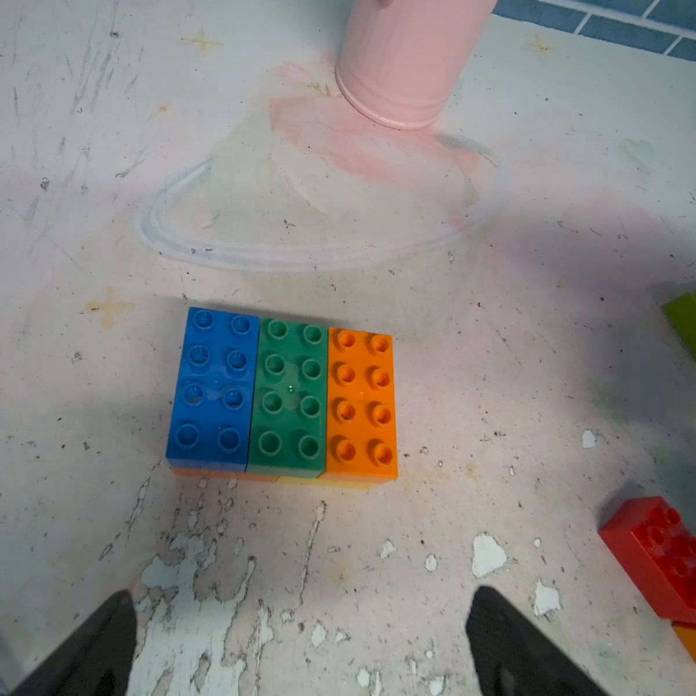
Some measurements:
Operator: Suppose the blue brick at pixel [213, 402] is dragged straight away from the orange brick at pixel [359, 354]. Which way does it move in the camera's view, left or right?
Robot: Left
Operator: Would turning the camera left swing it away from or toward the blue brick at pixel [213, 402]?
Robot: Toward
